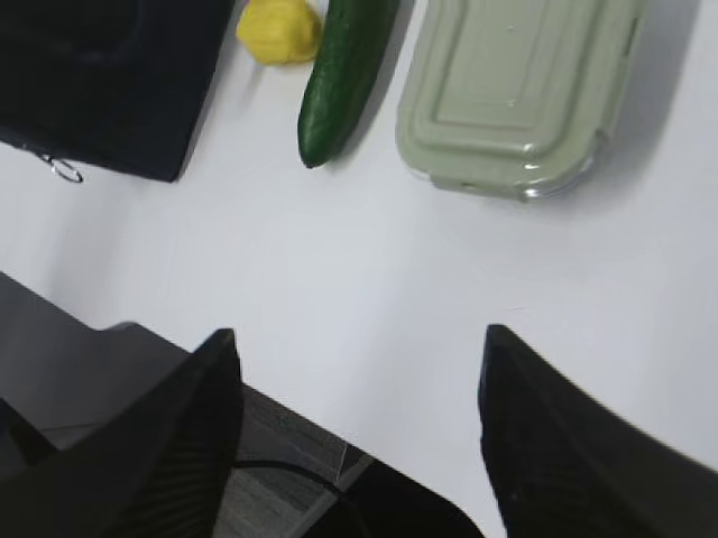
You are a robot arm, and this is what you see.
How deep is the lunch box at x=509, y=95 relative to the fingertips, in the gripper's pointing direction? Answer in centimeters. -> The lunch box at x=509, y=95 is 16.4 centimeters ahead.
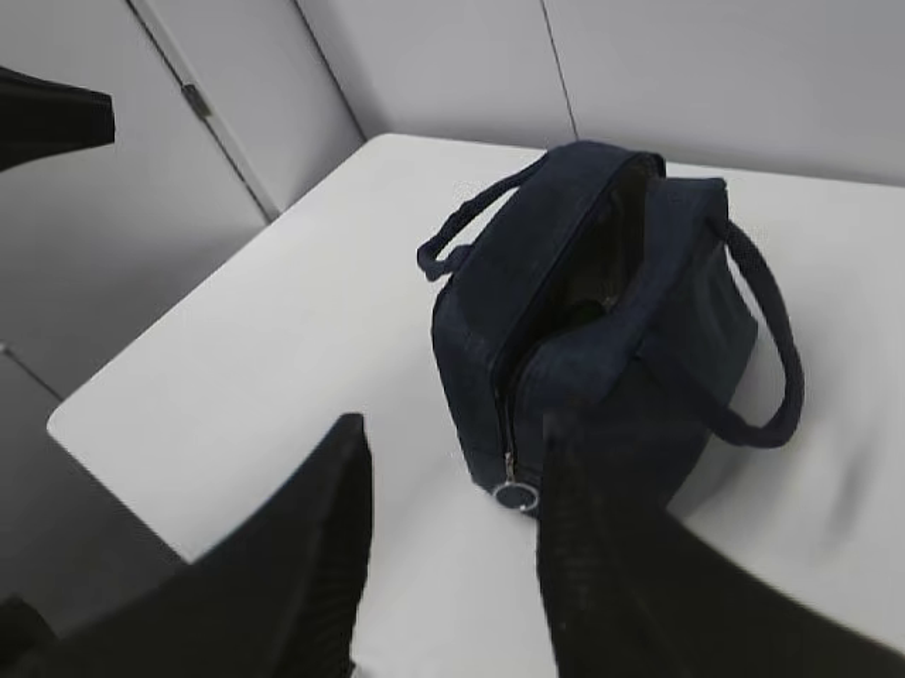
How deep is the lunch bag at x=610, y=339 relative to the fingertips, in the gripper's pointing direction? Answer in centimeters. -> The lunch bag at x=610, y=339 is 21.5 centimeters ahead.
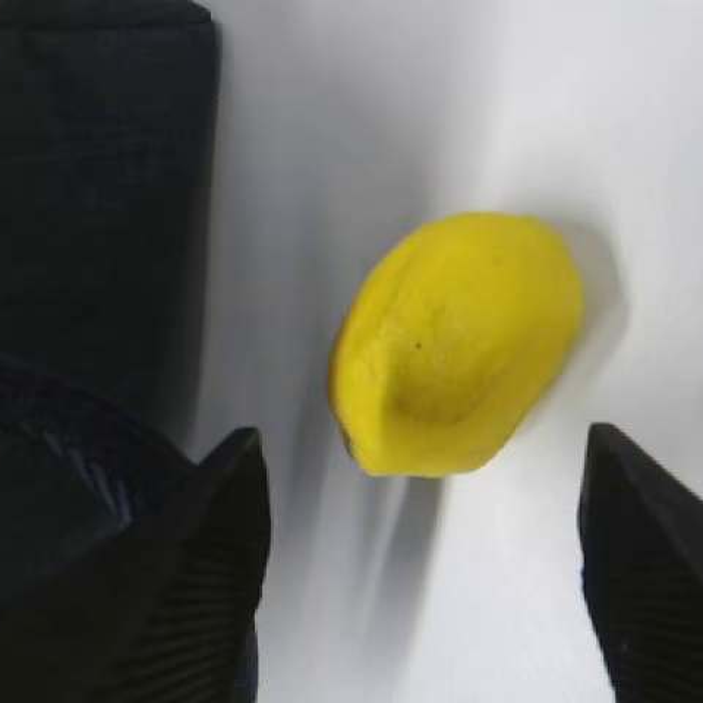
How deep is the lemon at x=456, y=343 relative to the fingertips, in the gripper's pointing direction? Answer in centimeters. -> The lemon at x=456, y=343 is 2.7 centimeters ahead.
